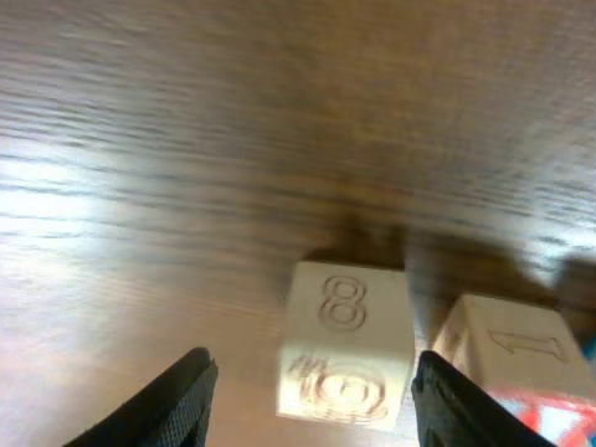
Are the camera and the beige cube at (345, 342) separated by more than 200 millimeters? no
